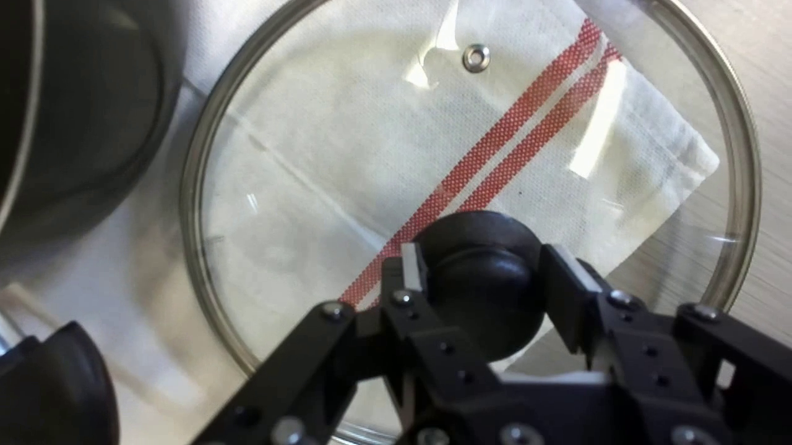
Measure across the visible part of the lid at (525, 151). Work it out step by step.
True size ≈ 25.4 cm
Edge pixels: (181, 198), (752, 121)
Apparent size = √((752 − 181)² + (198 − 121)²) = 576 px
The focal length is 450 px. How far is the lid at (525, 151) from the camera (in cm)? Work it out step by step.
Depth = focal length × true size / apparent size = 450 × 25.4 / 576 = 19.8 cm
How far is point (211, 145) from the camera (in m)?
0.202
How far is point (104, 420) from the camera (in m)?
0.130
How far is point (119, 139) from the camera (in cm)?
14.9
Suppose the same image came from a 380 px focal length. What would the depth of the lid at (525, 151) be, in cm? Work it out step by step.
Depth = focal length × true size / apparent size = 380 × 25.4 / 576 = 16.8 cm
